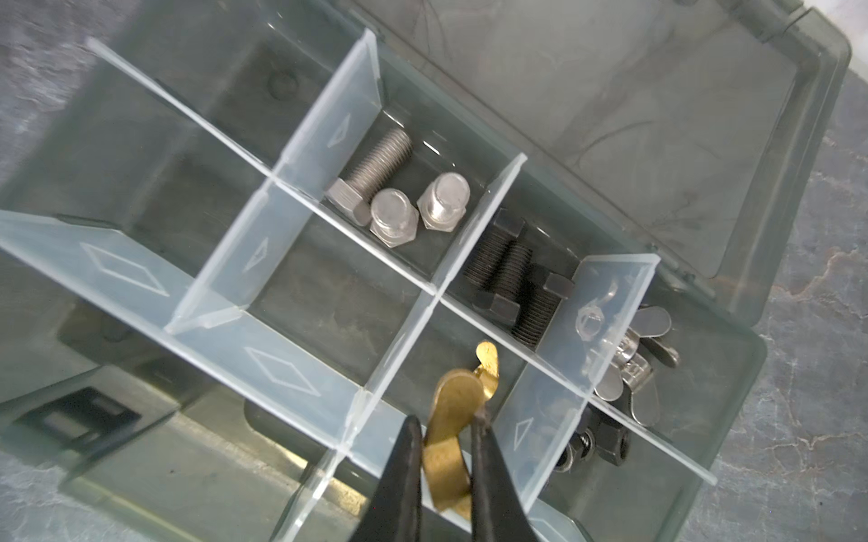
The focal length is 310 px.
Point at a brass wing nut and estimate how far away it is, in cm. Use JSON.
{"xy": [457, 390], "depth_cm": 9.2}
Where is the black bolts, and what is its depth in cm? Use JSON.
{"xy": [512, 281], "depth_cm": 15.9}
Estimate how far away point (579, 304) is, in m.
0.158
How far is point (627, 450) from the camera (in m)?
0.172
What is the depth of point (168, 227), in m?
0.153
